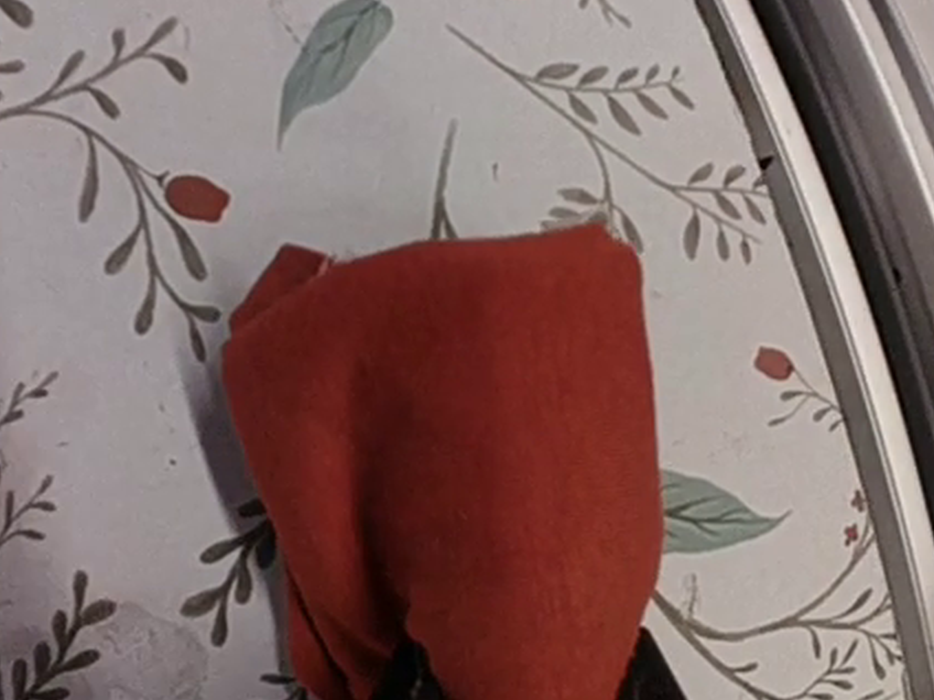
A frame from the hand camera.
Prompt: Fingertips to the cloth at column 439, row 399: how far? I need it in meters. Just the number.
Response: 0.043

